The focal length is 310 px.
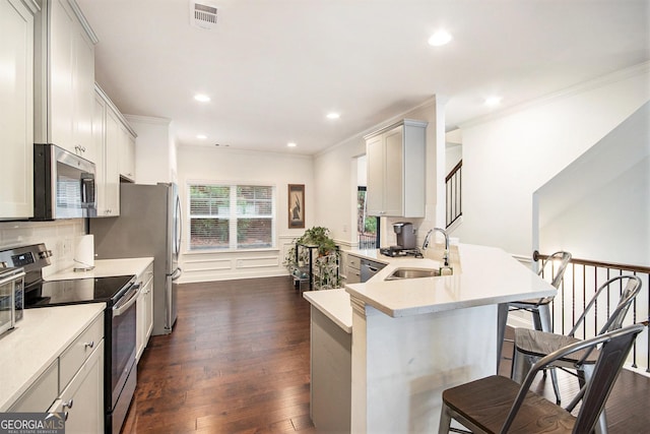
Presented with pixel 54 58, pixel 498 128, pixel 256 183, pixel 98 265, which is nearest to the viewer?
pixel 54 58

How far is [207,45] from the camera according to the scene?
2385mm

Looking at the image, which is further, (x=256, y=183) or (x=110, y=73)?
(x=256, y=183)

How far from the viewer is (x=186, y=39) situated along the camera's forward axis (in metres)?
2.31

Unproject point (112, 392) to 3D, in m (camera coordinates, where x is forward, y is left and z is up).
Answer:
(1.71, 1.19, -0.98)

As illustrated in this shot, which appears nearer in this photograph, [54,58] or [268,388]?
[54,58]

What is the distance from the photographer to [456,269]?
2.21 meters

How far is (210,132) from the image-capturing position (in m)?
5.03

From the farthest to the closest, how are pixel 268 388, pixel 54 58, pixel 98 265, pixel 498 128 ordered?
pixel 498 128
pixel 98 265
pixel 268 388
pixel 54 58

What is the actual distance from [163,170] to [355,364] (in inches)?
154

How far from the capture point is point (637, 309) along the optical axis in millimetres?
4117

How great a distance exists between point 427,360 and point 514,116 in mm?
3471

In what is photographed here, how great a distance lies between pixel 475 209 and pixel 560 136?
49.8 inches

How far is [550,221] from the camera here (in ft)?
14.5

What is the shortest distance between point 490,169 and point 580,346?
3.60m

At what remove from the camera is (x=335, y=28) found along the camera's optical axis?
218 cm

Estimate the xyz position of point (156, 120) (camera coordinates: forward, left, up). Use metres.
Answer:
(4.17, 2.29, 1.31)

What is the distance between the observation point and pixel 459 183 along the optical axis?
208 inches

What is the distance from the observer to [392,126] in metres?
3.75

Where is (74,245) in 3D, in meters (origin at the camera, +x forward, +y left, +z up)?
(2.76, 2.26, -0.26)

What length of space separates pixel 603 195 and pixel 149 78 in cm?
565

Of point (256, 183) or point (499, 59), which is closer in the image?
point (499, 59)

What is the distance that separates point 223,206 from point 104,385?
16.2ft
